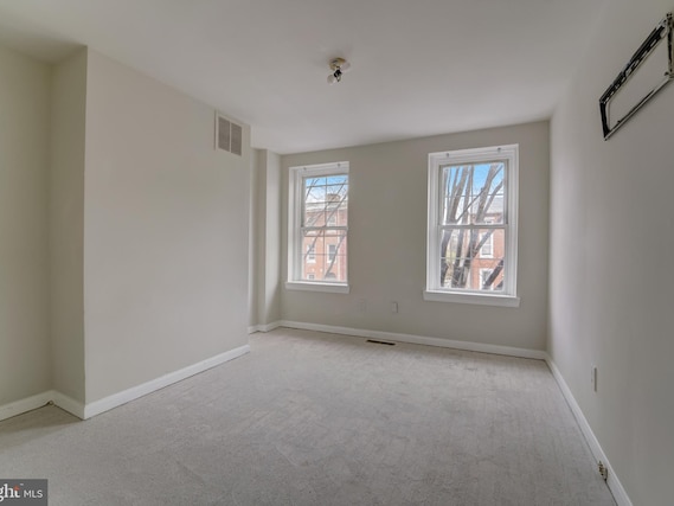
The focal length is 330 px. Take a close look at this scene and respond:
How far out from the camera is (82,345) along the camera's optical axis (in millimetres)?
2239

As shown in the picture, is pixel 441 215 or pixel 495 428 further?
pixel 441 215

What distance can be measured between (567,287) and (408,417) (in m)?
1.58

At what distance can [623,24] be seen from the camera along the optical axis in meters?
1.51

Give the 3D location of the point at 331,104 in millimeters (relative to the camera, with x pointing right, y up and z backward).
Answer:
(-51, 1380, -3031)

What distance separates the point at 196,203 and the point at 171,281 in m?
0.73

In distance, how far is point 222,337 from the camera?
10.8 ft

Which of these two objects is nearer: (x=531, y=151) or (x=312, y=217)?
(x=531, y=151)

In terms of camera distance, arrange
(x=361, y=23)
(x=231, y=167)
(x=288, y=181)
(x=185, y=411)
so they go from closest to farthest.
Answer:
1. (x=361, y=23)
2. (x=185, y=411)
3. (x=231, y=167)
4. (x=288, y=181)

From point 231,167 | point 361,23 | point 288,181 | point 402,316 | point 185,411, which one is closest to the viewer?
point 361,23

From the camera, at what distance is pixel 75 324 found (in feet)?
7.52

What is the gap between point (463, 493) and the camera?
1.52m

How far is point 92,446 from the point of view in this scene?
1.92 metres

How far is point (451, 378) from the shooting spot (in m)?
2.87

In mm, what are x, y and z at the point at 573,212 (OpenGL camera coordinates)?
(1732, 295, -2332)

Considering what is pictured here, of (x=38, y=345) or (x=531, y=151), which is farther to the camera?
(x=531, y=151)

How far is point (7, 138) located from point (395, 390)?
3.33 meters

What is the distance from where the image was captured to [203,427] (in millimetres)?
2112

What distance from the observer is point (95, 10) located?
1871mm

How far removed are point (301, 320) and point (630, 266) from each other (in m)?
3.81

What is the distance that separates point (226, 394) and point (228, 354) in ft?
2.59

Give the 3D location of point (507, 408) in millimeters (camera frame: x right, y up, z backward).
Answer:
(1243, -1127, -2335)

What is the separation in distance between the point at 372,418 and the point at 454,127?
304 centimetres
